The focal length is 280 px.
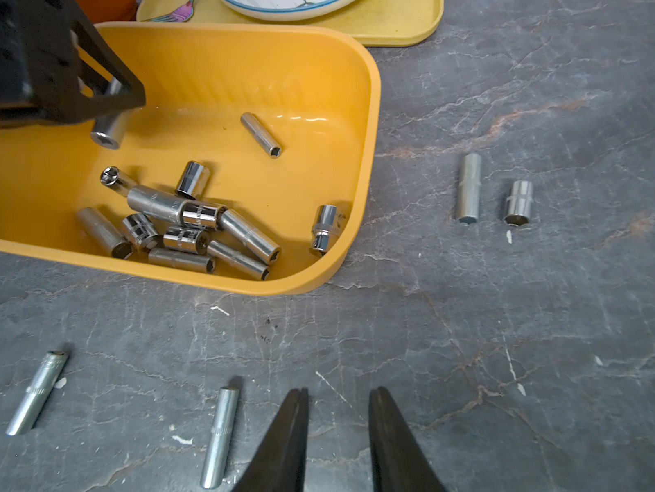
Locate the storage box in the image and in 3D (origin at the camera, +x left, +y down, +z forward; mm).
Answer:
(371, 127), at (-24, -60, 148)

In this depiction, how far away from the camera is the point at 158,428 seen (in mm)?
177

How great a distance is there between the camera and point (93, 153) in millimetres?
238

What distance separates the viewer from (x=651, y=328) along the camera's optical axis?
15.9 cm

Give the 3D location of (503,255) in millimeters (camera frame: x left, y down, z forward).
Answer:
(-121, 6, 183)

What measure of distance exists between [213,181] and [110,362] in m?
0.140

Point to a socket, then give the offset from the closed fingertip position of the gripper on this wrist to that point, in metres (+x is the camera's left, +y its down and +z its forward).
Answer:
(107,127), offset (0.143, -0.121, 0.084)

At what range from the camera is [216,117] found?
0.245 meters

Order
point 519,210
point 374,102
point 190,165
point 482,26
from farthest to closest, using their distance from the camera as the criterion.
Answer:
point 482,26
point 190,165
point 519,210
point 374,102

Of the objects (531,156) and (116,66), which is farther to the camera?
(531,156)

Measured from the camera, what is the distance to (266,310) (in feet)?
0.630

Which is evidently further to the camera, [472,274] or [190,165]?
[190,165]

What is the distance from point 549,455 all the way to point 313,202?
202 millimetres

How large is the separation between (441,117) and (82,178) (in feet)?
0.979

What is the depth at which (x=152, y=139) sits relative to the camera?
0.248m

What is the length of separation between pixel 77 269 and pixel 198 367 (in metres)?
0.129

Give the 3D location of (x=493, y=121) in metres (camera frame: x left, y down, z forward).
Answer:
(-0.135, -0.094, 0.217)

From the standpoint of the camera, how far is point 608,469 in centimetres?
14.1

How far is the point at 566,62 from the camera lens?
226 millimetres
